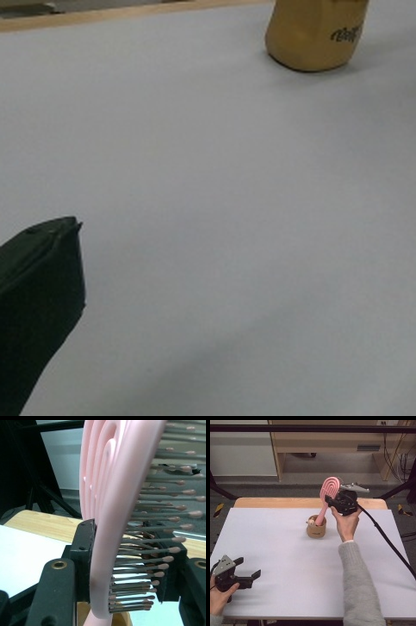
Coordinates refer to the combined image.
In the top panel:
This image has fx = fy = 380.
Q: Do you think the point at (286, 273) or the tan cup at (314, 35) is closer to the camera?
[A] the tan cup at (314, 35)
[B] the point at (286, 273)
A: B
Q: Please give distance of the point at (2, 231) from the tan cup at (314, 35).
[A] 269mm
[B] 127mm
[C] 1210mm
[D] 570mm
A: A
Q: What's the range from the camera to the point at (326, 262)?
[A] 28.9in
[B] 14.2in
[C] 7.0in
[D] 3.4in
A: C
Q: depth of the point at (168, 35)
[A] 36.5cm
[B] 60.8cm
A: A
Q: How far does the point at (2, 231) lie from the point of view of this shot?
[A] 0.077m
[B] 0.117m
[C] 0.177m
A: C
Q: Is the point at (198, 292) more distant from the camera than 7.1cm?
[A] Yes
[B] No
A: A
